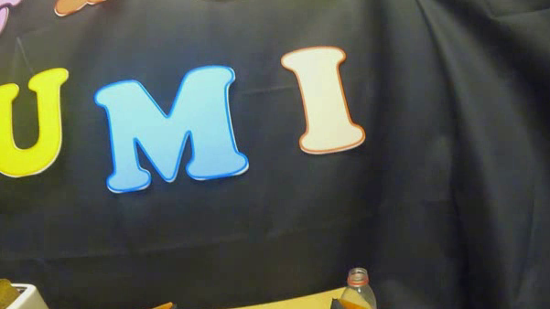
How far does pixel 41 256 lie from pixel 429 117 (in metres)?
1.072

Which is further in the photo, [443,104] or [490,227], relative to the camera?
[443,104]

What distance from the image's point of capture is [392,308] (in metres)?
0.654

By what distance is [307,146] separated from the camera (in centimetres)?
66.4

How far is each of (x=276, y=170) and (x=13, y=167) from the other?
669mm

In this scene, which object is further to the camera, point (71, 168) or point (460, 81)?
point (460, 81)

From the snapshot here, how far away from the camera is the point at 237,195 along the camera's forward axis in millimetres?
632

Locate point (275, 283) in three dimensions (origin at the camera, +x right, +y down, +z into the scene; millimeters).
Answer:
(7, 345, 633)

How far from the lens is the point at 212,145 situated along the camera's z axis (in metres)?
0.630

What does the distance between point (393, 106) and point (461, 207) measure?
33.7cm

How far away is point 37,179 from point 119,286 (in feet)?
1.188

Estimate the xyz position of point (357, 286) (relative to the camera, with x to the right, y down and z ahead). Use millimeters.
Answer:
(115, 198, 348)

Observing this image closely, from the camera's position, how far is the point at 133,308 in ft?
1.853

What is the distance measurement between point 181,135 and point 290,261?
0.411 m

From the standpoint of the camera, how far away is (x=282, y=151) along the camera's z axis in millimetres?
656

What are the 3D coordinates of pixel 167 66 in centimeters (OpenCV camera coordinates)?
(-24.4, -24.0, 62.8)

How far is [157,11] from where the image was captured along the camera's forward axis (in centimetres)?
63.3

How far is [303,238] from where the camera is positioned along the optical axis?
0.650 m

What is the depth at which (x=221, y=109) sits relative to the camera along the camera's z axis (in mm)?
640

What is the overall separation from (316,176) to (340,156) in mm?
82
